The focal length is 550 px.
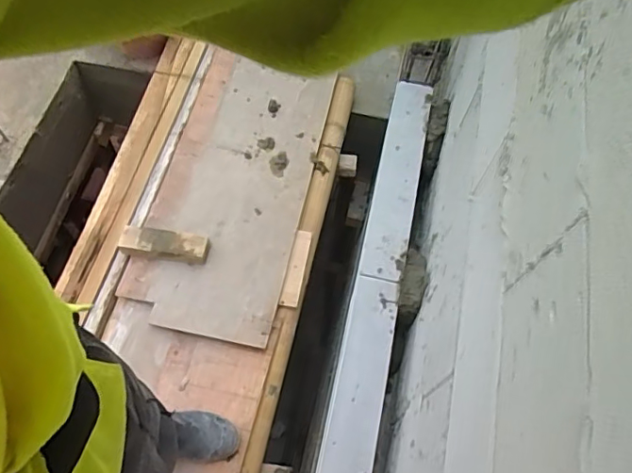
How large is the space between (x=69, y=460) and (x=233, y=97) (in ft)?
4.811

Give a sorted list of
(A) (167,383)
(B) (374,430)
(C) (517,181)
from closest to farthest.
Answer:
(C) (517,181) < (B) (374,430) < (A) (167,383)

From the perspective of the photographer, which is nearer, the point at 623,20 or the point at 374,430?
the point at 623,20

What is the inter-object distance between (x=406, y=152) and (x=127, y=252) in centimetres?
75.6

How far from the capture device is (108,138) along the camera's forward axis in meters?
2.215

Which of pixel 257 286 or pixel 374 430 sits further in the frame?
pixel 257 286

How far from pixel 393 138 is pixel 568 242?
37.69 inches

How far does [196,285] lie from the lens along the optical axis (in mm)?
1345

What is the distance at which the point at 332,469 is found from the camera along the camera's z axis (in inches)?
42.77

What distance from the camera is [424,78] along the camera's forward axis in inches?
64.35

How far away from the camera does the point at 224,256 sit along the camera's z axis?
4.618 ft

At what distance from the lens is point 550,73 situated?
2.248 feet

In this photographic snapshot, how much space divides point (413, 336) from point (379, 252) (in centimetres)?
21.5

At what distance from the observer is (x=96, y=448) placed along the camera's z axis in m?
0.400

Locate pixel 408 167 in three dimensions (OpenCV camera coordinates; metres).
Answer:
(0.241, -0.180, 1.428)

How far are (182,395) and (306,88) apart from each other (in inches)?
36.01

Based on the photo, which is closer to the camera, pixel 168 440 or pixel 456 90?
pixel 168 440

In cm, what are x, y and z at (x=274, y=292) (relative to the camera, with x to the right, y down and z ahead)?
(-10.1, 13.9, 136.0)

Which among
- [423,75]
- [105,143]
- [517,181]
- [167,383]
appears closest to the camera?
[517,181]

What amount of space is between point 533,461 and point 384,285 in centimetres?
78.2

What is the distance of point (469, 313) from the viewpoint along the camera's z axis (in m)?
0.825

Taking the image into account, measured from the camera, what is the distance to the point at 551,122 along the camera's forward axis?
648mm

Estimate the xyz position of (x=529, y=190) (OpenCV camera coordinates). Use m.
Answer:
(0.257, -0.055, 0.663)
